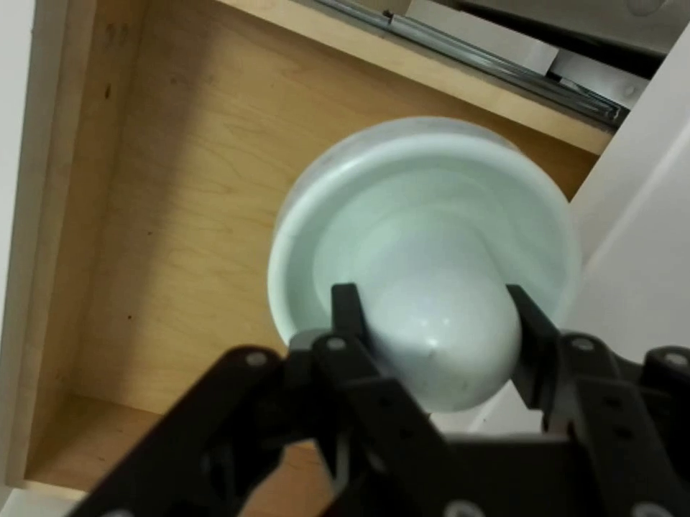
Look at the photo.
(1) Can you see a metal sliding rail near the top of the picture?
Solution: Yes, you can.
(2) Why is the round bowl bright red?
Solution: The bowl isn't red; it's a pale, whitish green.
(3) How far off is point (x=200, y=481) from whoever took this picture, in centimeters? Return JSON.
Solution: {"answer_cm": 8.4}
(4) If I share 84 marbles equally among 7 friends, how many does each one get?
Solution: Each friend gets 12 marbles.
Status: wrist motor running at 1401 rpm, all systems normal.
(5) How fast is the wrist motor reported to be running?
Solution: 1401 rpm.
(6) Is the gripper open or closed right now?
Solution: It's partly open, with its fingers spread to either side of a pale rounded object.
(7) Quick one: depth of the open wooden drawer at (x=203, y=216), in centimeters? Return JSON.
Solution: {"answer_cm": 39.5}
